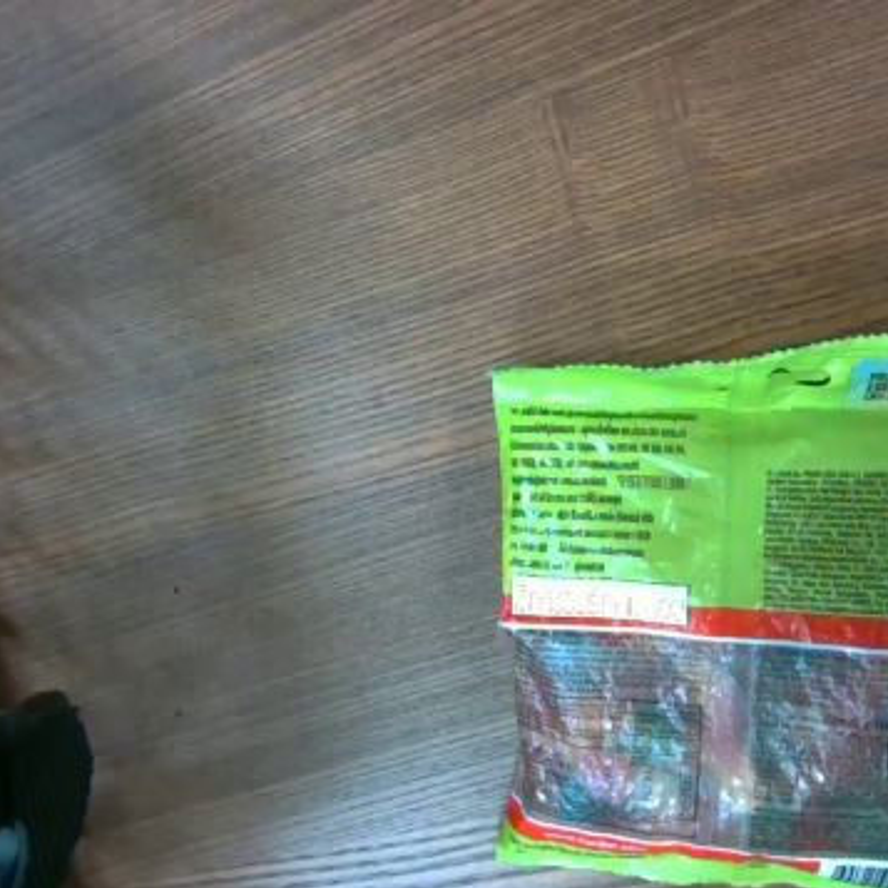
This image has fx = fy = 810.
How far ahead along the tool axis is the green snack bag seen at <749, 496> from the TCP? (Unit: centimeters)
The green snack bag seen at <749, 496> is 12.0 cm ahead.
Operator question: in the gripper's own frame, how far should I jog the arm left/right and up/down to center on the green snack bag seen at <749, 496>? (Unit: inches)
The in-plane displacement from the gripper axis to the green snack bag seen at <749, 496> amounts to 2.7 in right and 1.4 in down.
